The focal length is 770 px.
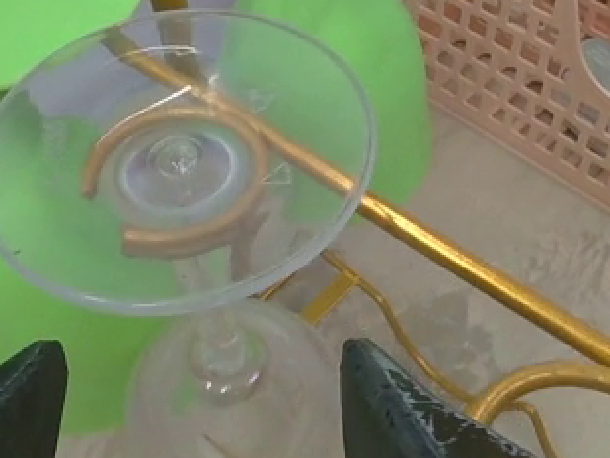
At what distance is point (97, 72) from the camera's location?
143 millimetres

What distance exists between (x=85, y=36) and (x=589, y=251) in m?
0.440

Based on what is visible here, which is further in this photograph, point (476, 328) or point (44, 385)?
point (476, 328)

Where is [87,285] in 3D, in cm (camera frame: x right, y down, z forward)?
(-3.4, 0.9, 11.6)

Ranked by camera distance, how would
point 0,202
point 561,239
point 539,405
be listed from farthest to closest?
1. point 561,239
2. point 539,405
3. point 0,202

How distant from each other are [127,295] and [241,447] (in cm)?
10.4

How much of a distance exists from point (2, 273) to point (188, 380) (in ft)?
0.200

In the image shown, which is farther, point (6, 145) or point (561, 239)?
point (561, 239)

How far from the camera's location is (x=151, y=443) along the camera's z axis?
0.674 feet

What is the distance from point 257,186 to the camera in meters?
0.127

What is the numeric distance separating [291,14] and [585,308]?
326mm

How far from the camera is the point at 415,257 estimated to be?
520 millimetres

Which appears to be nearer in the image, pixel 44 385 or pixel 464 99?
pixel 44 385

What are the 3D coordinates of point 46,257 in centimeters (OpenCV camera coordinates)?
(-4.1, 0.5, 11.9)

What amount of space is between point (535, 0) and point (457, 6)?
0.073 meters

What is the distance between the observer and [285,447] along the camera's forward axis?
21.2 centimetres

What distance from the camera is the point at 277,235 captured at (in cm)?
12.0

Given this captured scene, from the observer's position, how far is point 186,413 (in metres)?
0.203

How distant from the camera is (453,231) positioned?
0.532m

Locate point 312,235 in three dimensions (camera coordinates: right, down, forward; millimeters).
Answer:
(1, 1, 118)

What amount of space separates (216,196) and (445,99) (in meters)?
0.485

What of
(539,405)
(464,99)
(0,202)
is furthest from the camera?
(464,99)

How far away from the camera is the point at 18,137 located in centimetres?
13.4
